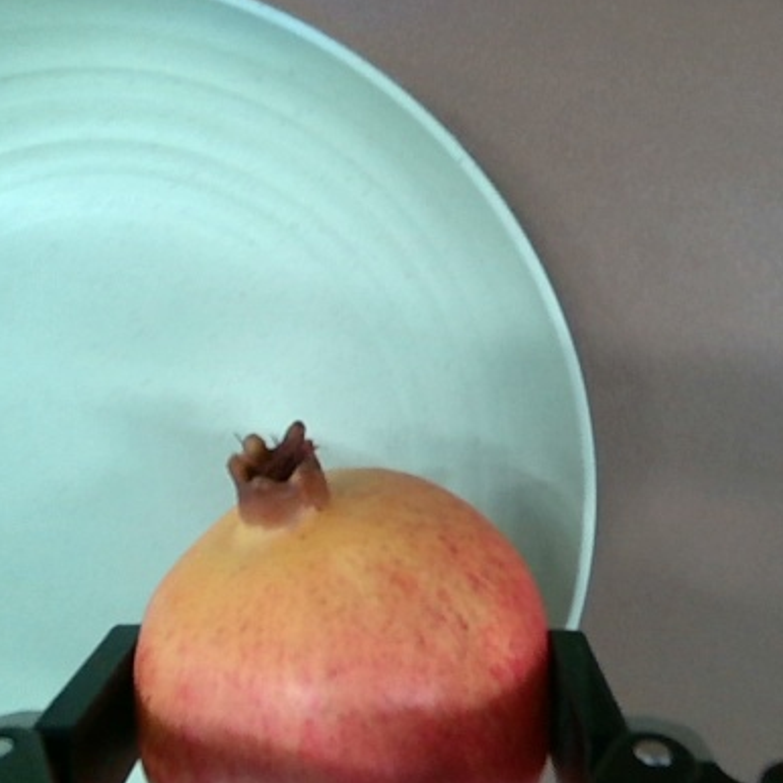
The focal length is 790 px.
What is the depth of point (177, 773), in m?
0.12
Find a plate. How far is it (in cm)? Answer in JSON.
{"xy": [92, 222], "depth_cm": 18.4}
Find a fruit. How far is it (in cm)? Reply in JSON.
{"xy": [341, 652], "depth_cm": 11.2}
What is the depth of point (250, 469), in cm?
12.7
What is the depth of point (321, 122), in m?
0.17
